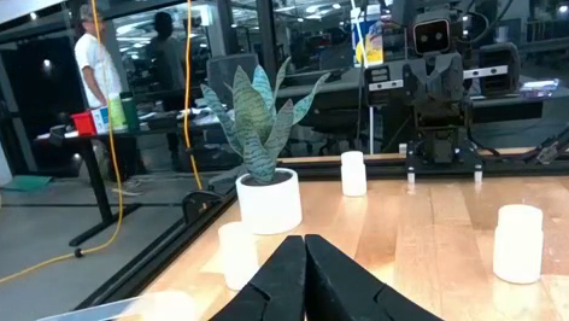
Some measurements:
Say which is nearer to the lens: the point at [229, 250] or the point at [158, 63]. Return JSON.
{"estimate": "point at [229, 250]"}
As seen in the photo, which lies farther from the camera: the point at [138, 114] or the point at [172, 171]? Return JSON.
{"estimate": "point at [172, 171]"}
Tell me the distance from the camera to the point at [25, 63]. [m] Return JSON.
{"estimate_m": 3.63}
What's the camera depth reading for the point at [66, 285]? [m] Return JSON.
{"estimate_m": 1.99}
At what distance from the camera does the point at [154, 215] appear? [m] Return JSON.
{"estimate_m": 2.85}
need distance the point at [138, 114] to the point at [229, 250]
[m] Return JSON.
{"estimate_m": 2.01}
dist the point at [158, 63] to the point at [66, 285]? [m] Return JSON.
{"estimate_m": 2.12}
